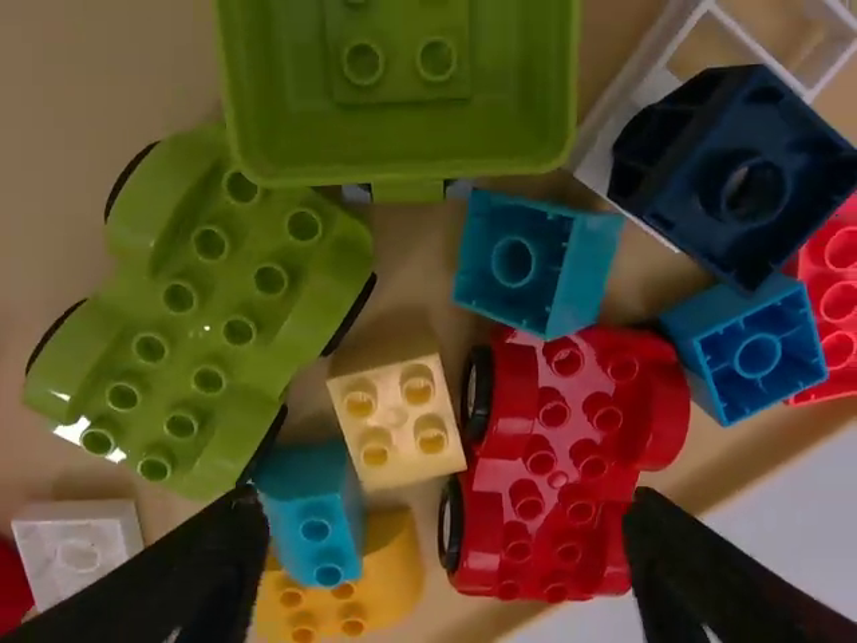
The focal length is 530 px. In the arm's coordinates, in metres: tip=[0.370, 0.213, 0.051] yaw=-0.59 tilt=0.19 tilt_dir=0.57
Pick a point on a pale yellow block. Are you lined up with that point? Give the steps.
Pale yellow block: at (399, 448)
Going straight down, the gripper lands at: (427, 398)
Offset right in the picture ~ -0.008 m
Offset up in the picture ~ -0.016 m
Picture right, in the arm's axes = (cos(yaw), sin(yaw)) = (cos(-0.59), sin(-0.59)) = (0.831, -0.556)
Picture up, in the arm's axes = (-sin(yaw), cos(yaw)) = (0.556, 0.831)
Move = offset right * picture right + offset up * picture up = -0.008 * (0.831, -0.556) + (-0.016) * (0.556, 0.831) = (-0.016, -0.009) m
Target = tip + move = (0.370, 0.213) + (-0.016, -0.009) = (0.354, 0.204) m
Length of the move = sqrt((-0.016)**2 + (-0.009)**2) = 0.018 m
Lined up (within 0.02 m)? 0.018 < 0.02, so yes
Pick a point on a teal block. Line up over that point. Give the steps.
Teal block: at (312, 521)
Going straight down, the gripper lands at: (427, 398)
Offset right in the picture ~ -0.033 m
Offset up in the picture ~ -0.034 m
Picture right, in the arm's axes = (cos(yaw), sin(yaw)) = (cos(-0.59), sin(-0.59)) = (0.831, -0.556)
Picture up, in the arm's axes = (-sin(yaw), cos(yaw)) = (0.556, 0.831)
Move = offset right * picture right + offset up * picture up = -0.033 * (0.831, -0.556) + (-0.034) * (0.556, 0.831) = (-0.046, -0.010) m
Target = tip + move = (0.370, 0.213) + (-0.046, -0.010) = (0.324, 0.203) m
Length of the move = sqrt((-0.046)**2 + (-0.010)**2) = 0.047 m
Lined up already (within 0.02 m)? 0.047 >= 0.02, so no
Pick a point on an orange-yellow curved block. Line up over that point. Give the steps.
Orange-yellow curved block: at (380, 569)
Going straight down, the gripper lands at: (427, 398)
Offset right in the picture ~ -0.016 m
Offset up in the picture ~ -0.065 m
Picture right, in the arm's axes = (cos(yaw), sin(yaw)) = (cos(-0.59), sin(-0.59)) = (0.831, -0.556)
Picture up, in the arm's axes = (-sin(yaw), cos(yaw)) = (0.556, 0.831)
Move = offset right * picture right + offset up * picture up = -0.016 * (0.831, -0.556) + (-0.065) * (0.556, 0.831) = (-0.049, -0.045) m
Target = tip + move = (0.370, 0.213) + (-0.049, -0.045) = (0.321, 0.168) m
Length of the move = sqrt((-0.049)**2 + (-0.045)**2) = 0.067 m
Lined up already (within 0.02 m)? 0.067 >= 0.02, so no
